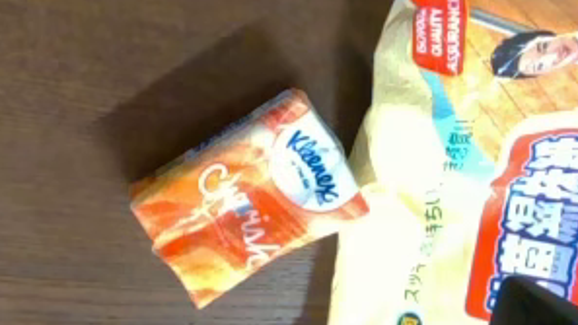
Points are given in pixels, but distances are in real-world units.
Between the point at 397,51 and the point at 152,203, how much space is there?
10.2 centimetres

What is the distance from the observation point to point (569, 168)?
0.242m

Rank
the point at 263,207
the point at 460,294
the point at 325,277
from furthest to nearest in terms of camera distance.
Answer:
the point at 325,277
the point at 460,294
the point at 263,207

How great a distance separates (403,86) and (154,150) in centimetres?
9.7

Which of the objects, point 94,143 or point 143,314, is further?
point 143,314

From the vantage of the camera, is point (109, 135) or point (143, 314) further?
point (143, 314)

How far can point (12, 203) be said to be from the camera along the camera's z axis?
9.55 inches

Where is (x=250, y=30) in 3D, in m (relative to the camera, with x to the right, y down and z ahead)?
(-0.015, -0.051, 0.241)

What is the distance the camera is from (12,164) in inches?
9.35

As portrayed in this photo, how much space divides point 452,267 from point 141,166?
12.6cm

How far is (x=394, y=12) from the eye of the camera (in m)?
0.223

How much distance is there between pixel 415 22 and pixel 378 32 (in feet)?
0.113

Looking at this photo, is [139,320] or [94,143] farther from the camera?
[139,320]

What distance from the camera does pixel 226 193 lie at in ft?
0.750

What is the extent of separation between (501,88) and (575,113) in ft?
0.087

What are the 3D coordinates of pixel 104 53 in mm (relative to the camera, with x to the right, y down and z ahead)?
(-71, -41, 232)

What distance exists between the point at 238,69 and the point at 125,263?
93mm

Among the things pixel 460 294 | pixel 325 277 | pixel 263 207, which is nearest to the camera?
pixel 263 207

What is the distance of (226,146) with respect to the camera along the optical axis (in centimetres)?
22.6

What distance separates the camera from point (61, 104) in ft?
0.770

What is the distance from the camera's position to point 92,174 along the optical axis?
0.246 m

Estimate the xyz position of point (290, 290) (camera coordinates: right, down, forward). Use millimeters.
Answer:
(-1, 54, 279)

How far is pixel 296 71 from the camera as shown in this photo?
0.250 metres
